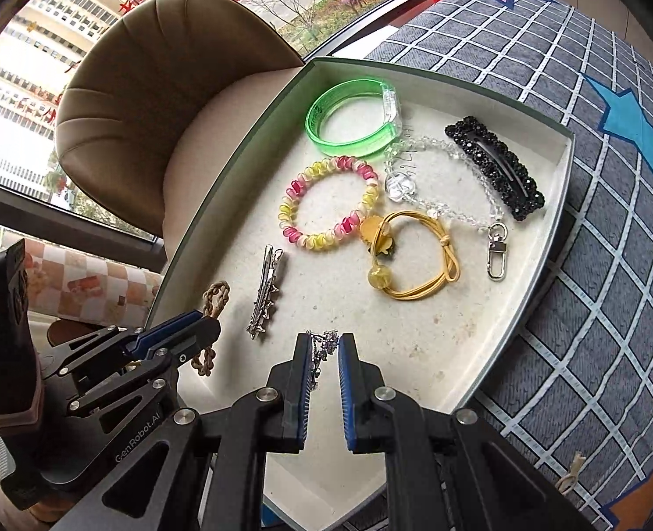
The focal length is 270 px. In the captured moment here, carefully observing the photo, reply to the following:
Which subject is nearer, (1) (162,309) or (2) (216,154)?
(1) (162,309)

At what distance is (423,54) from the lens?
0.18 m

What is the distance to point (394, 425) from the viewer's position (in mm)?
62

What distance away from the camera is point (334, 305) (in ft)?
0.54

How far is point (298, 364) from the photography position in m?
0.09

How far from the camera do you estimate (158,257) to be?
2.939ft

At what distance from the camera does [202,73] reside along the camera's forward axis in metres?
0.47

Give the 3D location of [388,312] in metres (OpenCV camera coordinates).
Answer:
(0.035, 0.027, 0.149)

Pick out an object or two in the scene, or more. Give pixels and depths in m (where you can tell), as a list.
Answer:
- white tray [418, 327]: 0.141 m
- checked tablecloth [594, 261]
- green bangle [352, 116]
- silver star hair clip [265, 300]: 0.178 m
- pink-yellow bead bracelet [328, 202]
- black rhinestone clip [495, 166]: 0.132 m

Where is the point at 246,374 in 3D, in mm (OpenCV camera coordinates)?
(-58, 79, 178)

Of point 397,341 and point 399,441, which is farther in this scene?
point 397,341

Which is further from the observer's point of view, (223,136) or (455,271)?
(223,136)

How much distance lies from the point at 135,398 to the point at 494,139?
9.57 inches

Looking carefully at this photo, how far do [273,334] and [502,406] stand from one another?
0.15 meters

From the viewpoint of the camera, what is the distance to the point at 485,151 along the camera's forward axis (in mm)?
139

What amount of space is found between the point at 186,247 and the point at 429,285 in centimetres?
17.8

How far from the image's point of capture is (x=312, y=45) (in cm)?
81.6

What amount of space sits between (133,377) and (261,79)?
1.969ft
